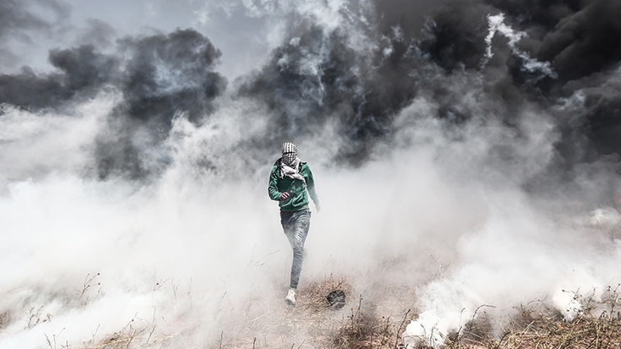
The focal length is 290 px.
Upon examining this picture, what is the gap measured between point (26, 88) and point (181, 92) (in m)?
4.39

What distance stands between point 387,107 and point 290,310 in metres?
9.29

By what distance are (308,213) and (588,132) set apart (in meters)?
10.3

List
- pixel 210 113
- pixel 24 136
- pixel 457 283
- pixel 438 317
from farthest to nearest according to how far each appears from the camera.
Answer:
pixel 210 113, pixel 24 136, pixel 457 283, pixel 438 317

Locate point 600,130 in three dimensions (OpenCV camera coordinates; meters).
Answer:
(9.27, -1.43, 9.15)

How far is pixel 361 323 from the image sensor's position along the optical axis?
4032mm

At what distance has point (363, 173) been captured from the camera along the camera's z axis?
35.2 ft

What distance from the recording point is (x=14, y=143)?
8.07m

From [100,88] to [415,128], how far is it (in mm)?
11402

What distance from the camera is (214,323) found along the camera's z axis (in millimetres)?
4126

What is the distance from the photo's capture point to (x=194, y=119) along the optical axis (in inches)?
419

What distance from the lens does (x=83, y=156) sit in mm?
8811

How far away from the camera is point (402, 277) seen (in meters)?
5.52

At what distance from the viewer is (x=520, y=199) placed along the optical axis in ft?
28.2

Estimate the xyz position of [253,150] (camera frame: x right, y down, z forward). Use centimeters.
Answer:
(-218, -93, 1097)

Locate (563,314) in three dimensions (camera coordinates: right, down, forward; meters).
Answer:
(3.50, 1.93, 4.07)

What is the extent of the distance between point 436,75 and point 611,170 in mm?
6326

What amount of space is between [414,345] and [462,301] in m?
1.33

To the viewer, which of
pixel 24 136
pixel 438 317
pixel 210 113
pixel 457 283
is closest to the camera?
pixel 438 317

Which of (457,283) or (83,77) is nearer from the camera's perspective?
(457,283)

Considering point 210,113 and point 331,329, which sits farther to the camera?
point 210,113

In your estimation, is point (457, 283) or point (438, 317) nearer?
point (438, 317)

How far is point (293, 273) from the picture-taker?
14.9 ft
